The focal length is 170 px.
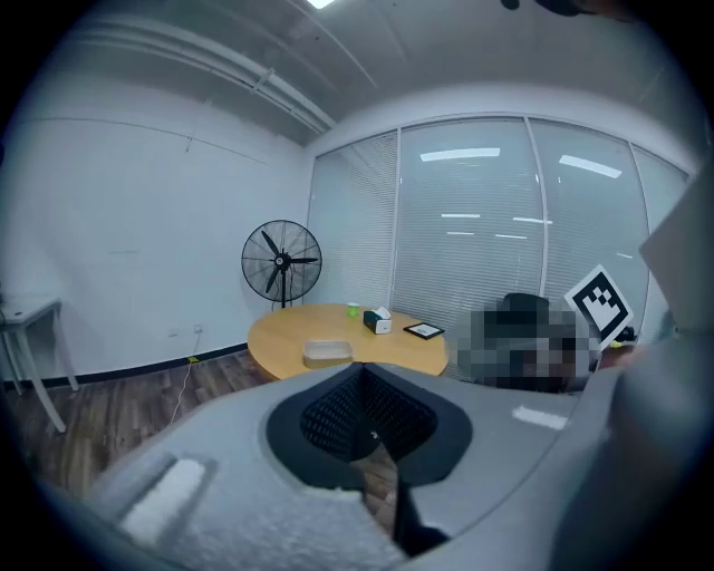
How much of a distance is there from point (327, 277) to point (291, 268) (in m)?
0.377

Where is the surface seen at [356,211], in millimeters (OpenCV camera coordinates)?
(-25, -675, 1517)

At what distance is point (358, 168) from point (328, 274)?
111.8cm

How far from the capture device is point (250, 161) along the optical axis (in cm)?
139.3

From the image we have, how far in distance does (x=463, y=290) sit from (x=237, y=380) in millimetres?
2000

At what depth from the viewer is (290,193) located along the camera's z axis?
74.10 inches

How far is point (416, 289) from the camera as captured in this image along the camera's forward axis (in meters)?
1.255

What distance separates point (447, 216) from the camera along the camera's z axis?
3.601 feet

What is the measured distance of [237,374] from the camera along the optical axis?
4.169 feet

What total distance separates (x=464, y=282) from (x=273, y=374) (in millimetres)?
1195

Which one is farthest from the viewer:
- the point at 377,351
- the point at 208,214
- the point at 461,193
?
the point at 208,214

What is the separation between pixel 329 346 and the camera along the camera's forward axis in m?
0.589

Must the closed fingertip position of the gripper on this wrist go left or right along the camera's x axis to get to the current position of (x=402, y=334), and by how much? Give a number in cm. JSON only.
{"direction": "right", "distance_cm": 21.6}

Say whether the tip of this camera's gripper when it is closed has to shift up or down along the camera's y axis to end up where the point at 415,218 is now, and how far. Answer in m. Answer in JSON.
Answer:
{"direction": "up", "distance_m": 0.560}

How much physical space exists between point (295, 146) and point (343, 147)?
0.759 m

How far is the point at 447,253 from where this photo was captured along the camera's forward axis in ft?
3.661

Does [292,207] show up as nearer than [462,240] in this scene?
No

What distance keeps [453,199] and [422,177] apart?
31.3 cm

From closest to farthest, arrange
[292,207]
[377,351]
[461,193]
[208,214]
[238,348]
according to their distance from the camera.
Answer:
[377,351]
[461,193]
[208,214]
[238,348]
[292,207]

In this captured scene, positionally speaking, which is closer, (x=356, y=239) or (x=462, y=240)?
(x=462, y=240)

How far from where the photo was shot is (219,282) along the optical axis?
1.386 m

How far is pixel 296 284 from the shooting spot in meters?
1.641

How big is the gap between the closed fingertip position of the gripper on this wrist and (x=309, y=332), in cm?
70.5

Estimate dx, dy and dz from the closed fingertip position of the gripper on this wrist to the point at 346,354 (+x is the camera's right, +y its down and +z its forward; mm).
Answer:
(-51, 186, 429)

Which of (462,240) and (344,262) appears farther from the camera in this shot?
(344,262)

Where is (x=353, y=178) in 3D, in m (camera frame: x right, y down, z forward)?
(-0.060, -1.036, 1.524)

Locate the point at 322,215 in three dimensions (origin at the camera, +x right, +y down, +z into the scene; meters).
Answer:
(-0.394, -0.733, 1.747)
